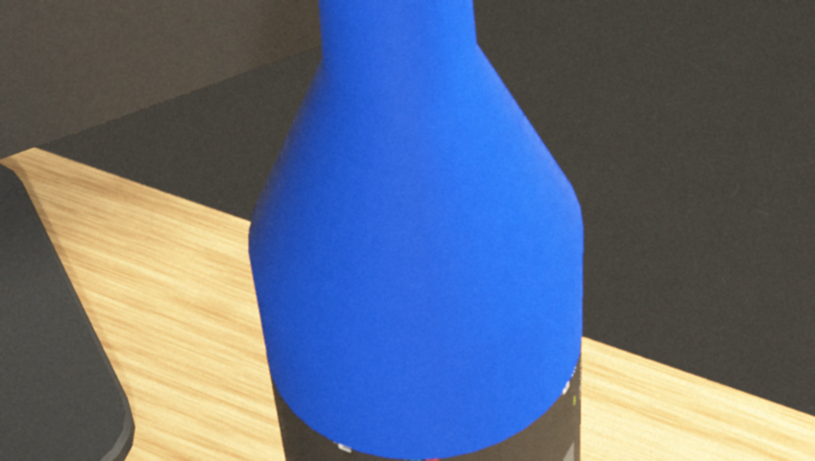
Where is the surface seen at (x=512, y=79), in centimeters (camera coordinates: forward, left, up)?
(194.2, -11.1, 16.0)

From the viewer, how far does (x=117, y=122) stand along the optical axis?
1933 mm

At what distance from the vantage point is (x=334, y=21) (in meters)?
0.36

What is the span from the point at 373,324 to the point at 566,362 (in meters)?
0.06

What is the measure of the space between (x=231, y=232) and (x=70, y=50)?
0.394 feet

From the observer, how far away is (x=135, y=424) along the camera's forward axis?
61.9cm

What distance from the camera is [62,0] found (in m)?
0.57

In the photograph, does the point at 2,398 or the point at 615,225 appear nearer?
the point at 2,398

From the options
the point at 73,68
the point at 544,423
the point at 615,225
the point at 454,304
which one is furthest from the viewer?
the point at 615,225

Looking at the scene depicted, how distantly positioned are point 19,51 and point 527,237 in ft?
0.80

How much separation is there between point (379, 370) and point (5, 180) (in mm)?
335

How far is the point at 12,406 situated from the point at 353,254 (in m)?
0.27

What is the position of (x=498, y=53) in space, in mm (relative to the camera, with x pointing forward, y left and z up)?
(1973, -98, 191)

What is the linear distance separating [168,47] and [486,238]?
0.801 ft

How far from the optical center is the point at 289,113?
1926 millimetres

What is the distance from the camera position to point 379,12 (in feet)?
1.15

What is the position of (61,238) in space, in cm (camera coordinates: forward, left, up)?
(68.3, 12.9, -0.3)

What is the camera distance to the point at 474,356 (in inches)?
15.45

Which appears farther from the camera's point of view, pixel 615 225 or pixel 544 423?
pixel 615 225

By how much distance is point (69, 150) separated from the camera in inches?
75.10

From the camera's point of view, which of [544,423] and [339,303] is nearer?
[339,303]

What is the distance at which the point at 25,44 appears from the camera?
0.57 m

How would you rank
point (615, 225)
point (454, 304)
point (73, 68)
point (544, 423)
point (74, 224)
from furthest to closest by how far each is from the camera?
point (615, 225) > point (74, 224) > point (73, 68) > point (544, 423) > point (454, 304)
